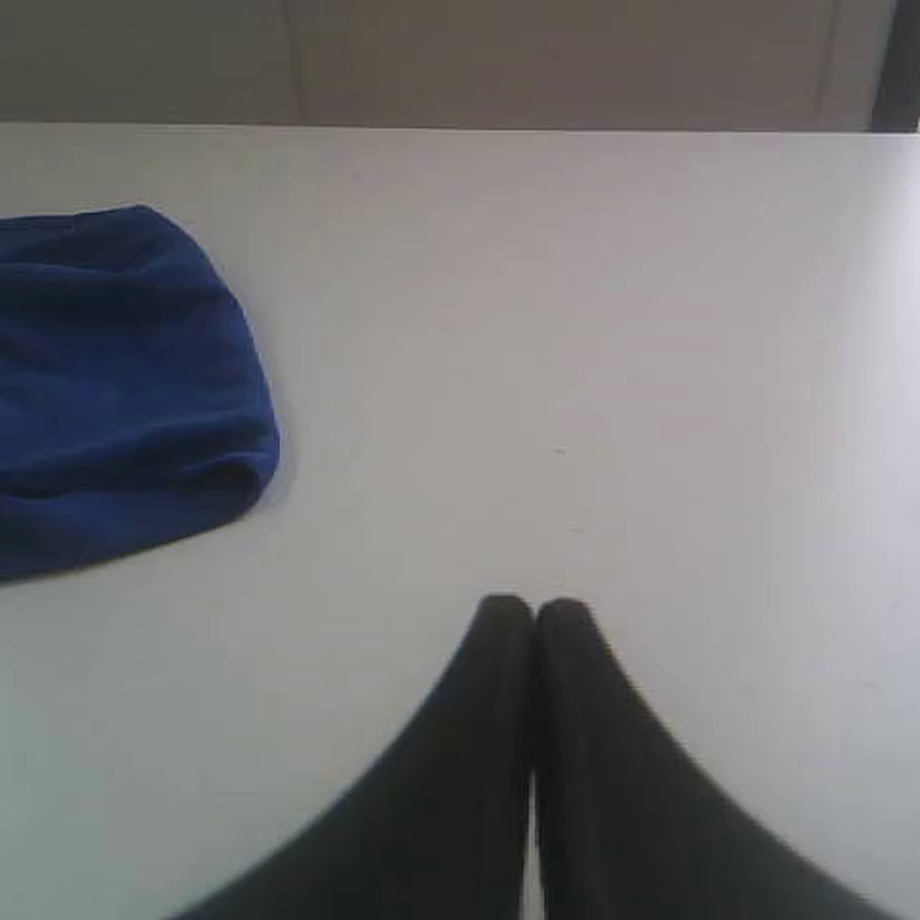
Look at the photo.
Q1. sideways offset the blue towel at (77,384) vs gripper
Roughly is fine.
A1. Left: 8 in.

Q2. How much reach is still needed along the approach axis to get level with the blue towel at (77,384)? Roughly is fine.
A2. 12 in.

